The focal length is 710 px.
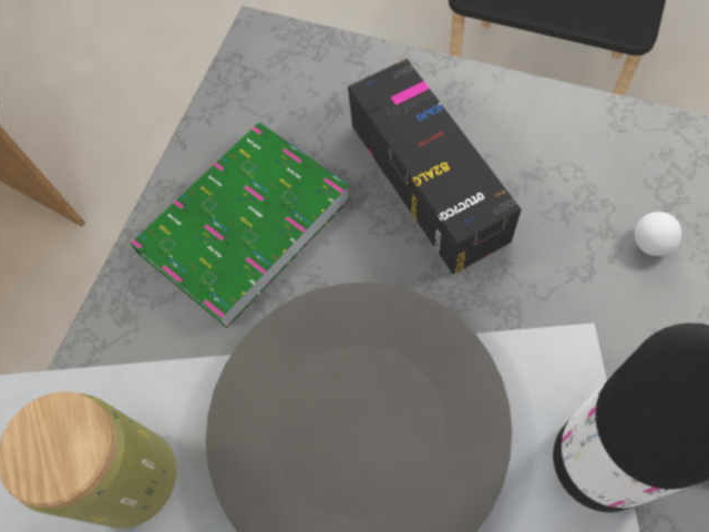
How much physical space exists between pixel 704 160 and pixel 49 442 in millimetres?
667

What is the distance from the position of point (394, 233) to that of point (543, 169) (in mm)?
174

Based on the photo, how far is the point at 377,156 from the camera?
0.744m

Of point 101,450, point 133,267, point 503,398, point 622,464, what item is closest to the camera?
point 622,464

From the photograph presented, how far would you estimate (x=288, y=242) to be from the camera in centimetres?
69.6

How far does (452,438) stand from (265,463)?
6.56 inches

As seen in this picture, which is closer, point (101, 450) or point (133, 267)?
point (101, 450)

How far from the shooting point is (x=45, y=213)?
1873 mm

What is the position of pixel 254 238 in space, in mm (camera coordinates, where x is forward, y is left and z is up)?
(700, 98, 27)

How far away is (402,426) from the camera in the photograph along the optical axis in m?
0.636

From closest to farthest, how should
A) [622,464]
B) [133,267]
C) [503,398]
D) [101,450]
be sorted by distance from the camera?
[622,464] < [101,450] < [503,398] < [133,267]

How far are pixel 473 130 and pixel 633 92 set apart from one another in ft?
4.422

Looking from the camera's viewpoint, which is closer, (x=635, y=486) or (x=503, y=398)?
(x=635, y=486)

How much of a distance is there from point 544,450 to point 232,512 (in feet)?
0.902

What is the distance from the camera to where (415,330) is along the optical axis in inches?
26.15

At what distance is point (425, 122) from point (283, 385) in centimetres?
28.7

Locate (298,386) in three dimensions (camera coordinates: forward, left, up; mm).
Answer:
(658, 52, -111)

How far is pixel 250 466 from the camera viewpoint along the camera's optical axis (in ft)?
2.048

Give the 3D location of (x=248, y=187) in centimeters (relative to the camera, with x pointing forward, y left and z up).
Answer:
(72.5, 10.7, 7.9)

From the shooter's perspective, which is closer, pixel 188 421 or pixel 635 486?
pixel 635 486

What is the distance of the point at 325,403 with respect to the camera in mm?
650

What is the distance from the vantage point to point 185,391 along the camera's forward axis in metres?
0.668

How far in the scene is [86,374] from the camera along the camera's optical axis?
26.84 inches
